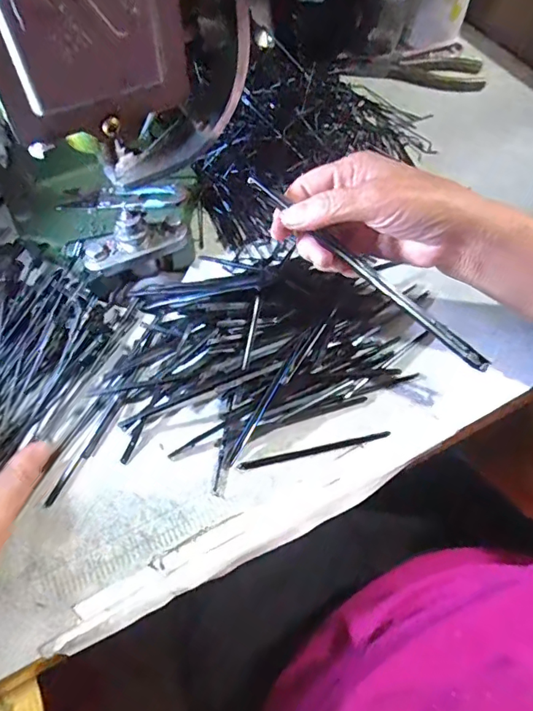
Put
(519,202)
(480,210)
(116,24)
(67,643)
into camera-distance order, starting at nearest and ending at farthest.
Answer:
(116,24)
(67,643)
(480,210)
(519,202)

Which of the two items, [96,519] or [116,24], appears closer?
[116,24]

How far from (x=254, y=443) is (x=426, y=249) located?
0.16 meters

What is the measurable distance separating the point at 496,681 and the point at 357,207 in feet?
0.78

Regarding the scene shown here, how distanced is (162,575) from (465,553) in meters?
0.23

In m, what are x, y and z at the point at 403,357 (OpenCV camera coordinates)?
(0.098, 0.001, 0.350)

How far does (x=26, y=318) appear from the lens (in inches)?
13.14

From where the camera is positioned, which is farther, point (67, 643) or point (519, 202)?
point (519, 202)

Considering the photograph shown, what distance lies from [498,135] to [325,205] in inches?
12.52

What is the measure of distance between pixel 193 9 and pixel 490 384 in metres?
0.29

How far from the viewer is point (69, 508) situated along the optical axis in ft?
0.97

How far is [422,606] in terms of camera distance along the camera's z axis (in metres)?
0.29

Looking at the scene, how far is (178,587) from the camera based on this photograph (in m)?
0.27

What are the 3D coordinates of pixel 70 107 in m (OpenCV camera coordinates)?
(-0.093, -0.118, 0.232)

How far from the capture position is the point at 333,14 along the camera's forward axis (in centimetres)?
49.2

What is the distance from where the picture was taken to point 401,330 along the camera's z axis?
35.9cm

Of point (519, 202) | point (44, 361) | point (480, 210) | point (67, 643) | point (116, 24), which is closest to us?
point (116, 24)

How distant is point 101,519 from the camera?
11.49 inches

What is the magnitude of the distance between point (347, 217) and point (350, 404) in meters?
0.12

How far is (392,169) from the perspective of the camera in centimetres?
29.1

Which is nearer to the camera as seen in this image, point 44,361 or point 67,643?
point 67,643

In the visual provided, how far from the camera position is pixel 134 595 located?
0.884ft

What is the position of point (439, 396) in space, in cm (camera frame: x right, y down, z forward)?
(11.9, 2.8, 33.5)
